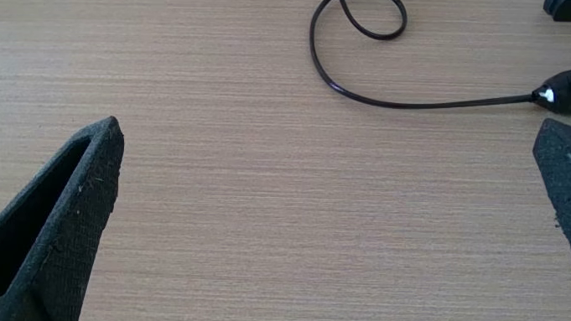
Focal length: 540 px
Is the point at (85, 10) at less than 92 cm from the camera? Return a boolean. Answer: True
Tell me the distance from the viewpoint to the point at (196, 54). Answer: The depth is 0.374 m.
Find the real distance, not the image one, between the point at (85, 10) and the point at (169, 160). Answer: My estimate is 0.159 m.
